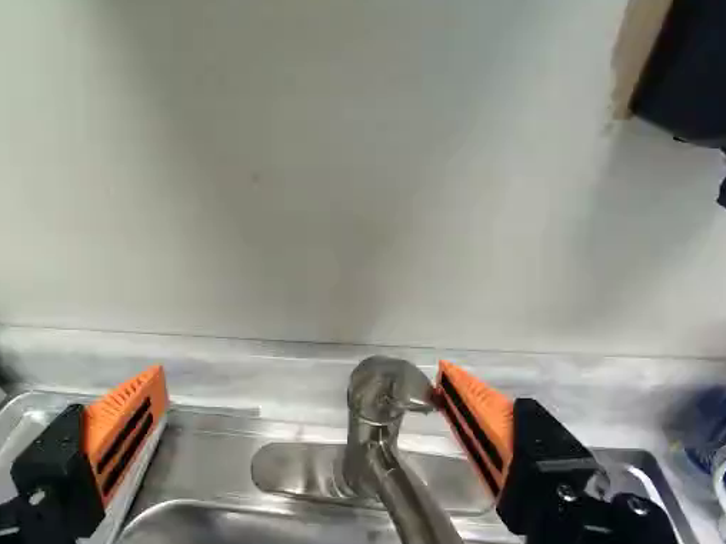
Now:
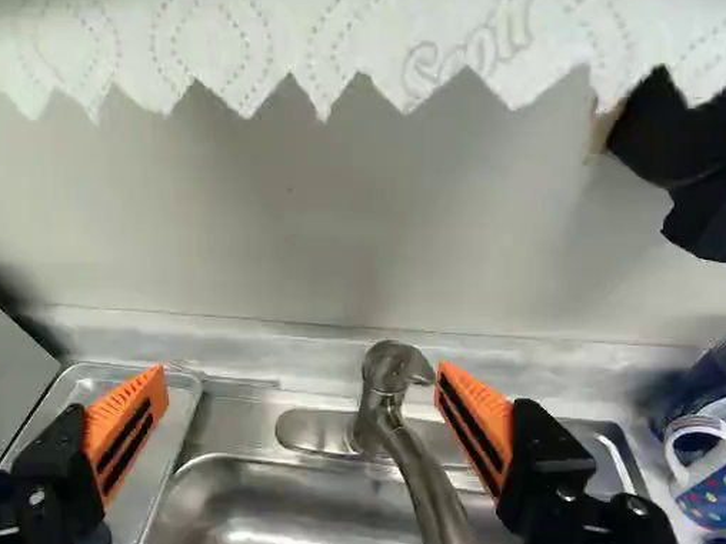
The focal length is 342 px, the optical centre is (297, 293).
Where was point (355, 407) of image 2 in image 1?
[344, 439]
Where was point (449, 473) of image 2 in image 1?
[454, 519]
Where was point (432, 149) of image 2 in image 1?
[421, 119]
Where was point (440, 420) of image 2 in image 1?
[445, 454]
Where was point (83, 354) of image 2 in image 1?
[32, 382]
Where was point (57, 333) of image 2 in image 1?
[0, 357]
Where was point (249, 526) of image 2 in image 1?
out of view
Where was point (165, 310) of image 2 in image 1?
[126, 329]
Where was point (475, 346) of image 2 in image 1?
[481, 364]
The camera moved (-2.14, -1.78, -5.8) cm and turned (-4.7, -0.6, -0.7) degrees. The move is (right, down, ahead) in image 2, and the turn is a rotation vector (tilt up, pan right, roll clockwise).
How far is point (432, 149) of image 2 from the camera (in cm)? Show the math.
Same point in image 1: (421, 119)
Lens distortion: small
Corrected for the turn = (421, 119) rotated by (4.7, 0.6, 0.7) degrees = (433, 83)
Disparity in y = 83 - 149 = -66 px
Pixels from centre = 83 - 293 = -210 px
Depth = (focal length * move down - pixels from centre * move ahead) / disparity = (342 * (-1.78) - (-210) * (-5.8)) / (-66) = (-608.76 - 1218) / (-66) = -1826.76 / (-66) = 27.7 cm
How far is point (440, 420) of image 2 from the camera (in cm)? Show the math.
Same point in image 1: (445, 454)
Lens distortion: small
Corrected for the turn = (445, 454) rotated by (4.7, 0.6, 0.7) degrees = (442, 423)
Disparity in y = 423 - 420 = 3 px, too small to triangulate
Estimated depth ~ 45.6 cm
